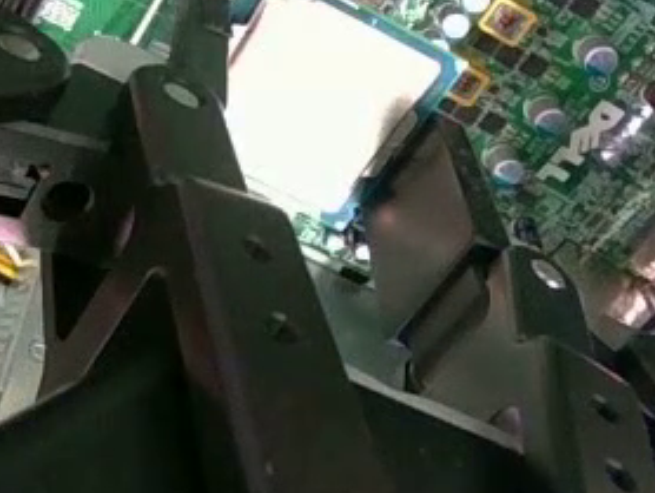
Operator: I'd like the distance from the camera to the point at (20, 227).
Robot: Looking through the camera, the point at (20, 227) is about 0.107m away.
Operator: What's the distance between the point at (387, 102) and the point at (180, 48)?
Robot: Going straight from the point at (387, 102) to the point at (180, 48) covers 0.039m.
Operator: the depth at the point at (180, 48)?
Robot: Along the camera's viewing axis, the point at (180, 48) is 0.128m out.
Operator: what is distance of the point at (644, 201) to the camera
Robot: Seen from the camera, the point at (644, 201) lies at a depth of 0.256m.
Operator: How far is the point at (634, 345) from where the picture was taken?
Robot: The estimated depth of the point at (634, 345) from the camera is 0.127m.
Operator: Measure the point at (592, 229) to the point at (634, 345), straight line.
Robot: The straight-line distance between the point at (592, 229) and the point at (634, 345) is 0.138m.
